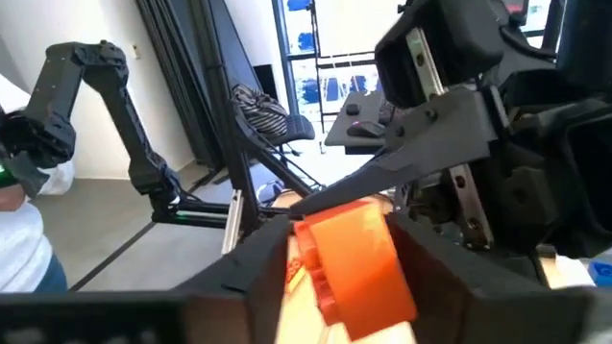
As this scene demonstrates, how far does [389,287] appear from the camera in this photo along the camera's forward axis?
0.085 meters

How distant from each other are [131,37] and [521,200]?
10.490 ft

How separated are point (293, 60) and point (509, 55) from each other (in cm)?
364.0

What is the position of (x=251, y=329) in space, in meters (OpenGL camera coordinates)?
(-0.011, -0.032, -0.064)

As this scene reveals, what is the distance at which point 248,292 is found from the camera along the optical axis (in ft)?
0.199

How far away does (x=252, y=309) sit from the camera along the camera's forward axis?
6.4cm

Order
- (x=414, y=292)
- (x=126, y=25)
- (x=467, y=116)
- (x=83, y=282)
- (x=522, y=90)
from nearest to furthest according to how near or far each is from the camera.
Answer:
(x=414, y=292) → (x=467, y=116) → (x=522, y=90) → (x=83, y=282) → (x=126, y=25)

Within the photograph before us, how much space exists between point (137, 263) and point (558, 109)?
238.0 centimetres

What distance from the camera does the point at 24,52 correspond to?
2.743 metres

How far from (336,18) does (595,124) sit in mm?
3245

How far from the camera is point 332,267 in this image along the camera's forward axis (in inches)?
3.38

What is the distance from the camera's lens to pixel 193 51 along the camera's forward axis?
8.714 ft

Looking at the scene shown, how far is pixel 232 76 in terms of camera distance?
10.122ft

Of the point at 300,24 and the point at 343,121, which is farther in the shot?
the point at 300,24

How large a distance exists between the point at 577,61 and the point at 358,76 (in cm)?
327.9

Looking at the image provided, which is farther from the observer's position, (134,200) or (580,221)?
(134,200)

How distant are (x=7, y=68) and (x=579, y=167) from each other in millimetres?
3924

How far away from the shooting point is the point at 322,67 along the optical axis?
3340 millimetres

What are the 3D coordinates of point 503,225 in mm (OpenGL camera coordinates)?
(95, -26, -146)

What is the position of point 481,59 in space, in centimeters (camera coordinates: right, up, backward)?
(8.2, 5.3, -14.4)

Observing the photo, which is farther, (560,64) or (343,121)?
(343,121)

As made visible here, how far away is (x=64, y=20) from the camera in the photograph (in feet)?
8.214

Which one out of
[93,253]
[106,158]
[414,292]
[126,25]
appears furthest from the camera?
[106,158]
